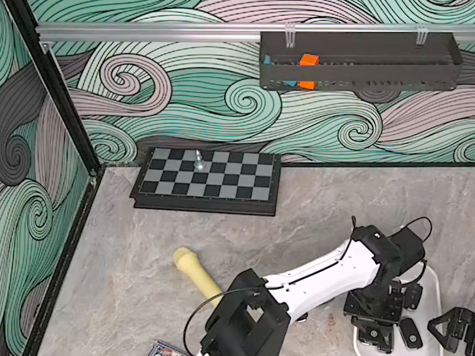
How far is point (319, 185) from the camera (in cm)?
119.4
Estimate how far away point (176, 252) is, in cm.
100.7
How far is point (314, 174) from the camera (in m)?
1.228
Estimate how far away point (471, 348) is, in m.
0.662
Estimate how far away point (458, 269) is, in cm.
103.1
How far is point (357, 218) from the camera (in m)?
1.124
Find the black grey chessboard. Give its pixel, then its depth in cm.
(171, 178), 115.5 cm
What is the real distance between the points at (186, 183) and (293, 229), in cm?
29.3
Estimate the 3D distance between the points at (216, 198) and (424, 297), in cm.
52.8
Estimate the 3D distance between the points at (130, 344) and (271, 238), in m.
0.379
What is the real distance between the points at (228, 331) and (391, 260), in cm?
25.8
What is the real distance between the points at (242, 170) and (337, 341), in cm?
49.2
